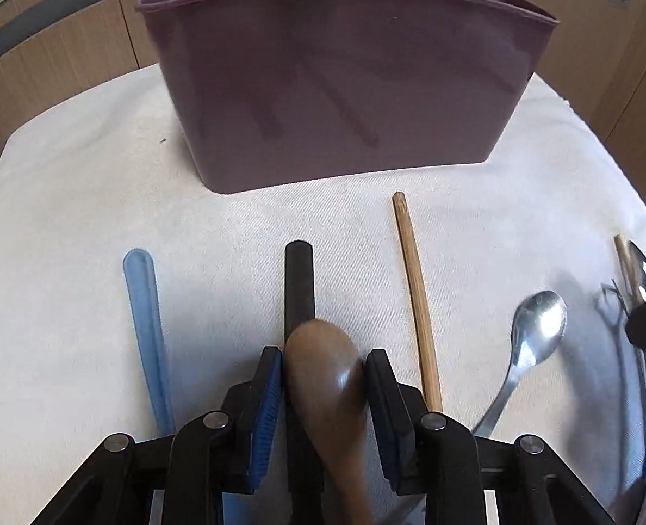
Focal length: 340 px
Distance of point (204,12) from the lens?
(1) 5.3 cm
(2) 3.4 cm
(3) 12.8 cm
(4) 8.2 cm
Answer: 4
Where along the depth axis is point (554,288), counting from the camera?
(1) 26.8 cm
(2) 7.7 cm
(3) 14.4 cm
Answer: 3
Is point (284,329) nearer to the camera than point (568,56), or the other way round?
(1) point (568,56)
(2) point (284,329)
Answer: 2
